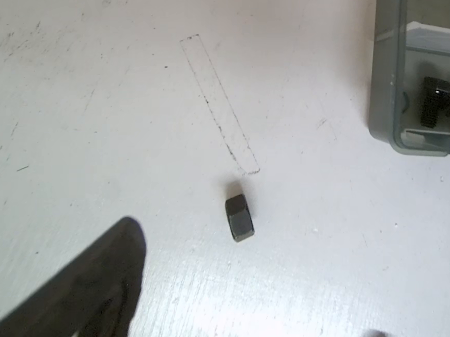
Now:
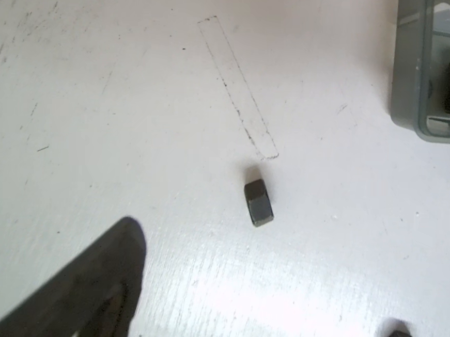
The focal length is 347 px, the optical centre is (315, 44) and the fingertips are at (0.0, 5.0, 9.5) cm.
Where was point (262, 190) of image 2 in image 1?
[243, 205]
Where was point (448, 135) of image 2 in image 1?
[423, 148]
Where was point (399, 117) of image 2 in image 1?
[376, 130]
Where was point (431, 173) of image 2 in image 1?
[408, 185]
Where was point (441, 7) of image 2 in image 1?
[413, 26]
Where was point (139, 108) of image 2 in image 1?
[121, 126]
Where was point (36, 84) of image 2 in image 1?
[17, 104]
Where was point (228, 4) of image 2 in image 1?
[210, 22]
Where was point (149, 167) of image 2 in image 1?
[130, 184]
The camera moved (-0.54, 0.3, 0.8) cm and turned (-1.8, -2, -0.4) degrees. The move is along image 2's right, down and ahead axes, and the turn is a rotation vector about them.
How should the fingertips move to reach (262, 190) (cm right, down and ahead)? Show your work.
Same point in image 1: (243, 205)
Lens distortion: small
With the camera's turn undone = (243, 205) rotated by (1.8, 2, 0.4) degrees = (255, 190)
Parallax in x = 255 - 262 = -7 px, too small to triangulate
Depth by eye ≈ 19.5 cm
Right of the camera ≈ -3.0 cm
Down from the camera ≈ 7.7 cm
From the fingertips = (right, down, depth) - fingertips = (-3.0, 7.7, 19.5) - (0.0, 5.0, 9.5) = (-3.0, 2.7, 10.0) cm
If I closed now, would that point be between the fingertips? no
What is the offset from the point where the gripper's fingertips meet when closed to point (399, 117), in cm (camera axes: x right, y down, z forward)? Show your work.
Same point in image 1: (376, 130)
Lens distortion: small
With the camera's turn undone = (376, 130) rotated by (1.8, 2, 0.4) degrees = (388, 120)
Parallax in x = 388 - 399 = -11 px
Pixels from centre = 388 - 315 = 73 px
Depth = (focal length · move right - pixels from centre · move ahead) / parallax = (347 · (-0.54) - 73 · 0.8) / (-11) = (-187.38 - 58.4) / (-11) = -245.78 / (-11) = 22.3 cm
Right of the camera ≈ 5.4 cm
Down from the camera ≈ 4.4 cm
From the fingertips = (right, down, depth) - fingertips = (5.4, 4.4, 22.3) - (0.0, 5.0, 9.5) = (5.4, -0.6, 12.8) cm
If I closed now, would that point be between the fingertips? no
